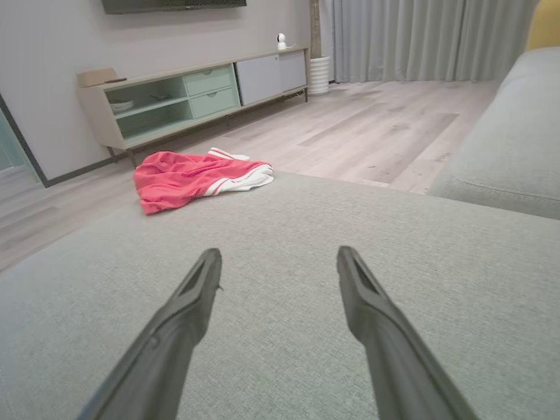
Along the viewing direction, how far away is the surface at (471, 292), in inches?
It's about 8.7 inches away.
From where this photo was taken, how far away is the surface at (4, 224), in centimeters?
142.4 centimeters or so.
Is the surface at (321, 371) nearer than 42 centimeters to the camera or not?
Yes.
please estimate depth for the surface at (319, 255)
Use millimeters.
Roughly 286 millimeters from the viewpoint.
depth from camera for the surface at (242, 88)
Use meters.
Roughly 2.381 meters from the viewpoint.
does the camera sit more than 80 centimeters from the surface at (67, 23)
Yes.
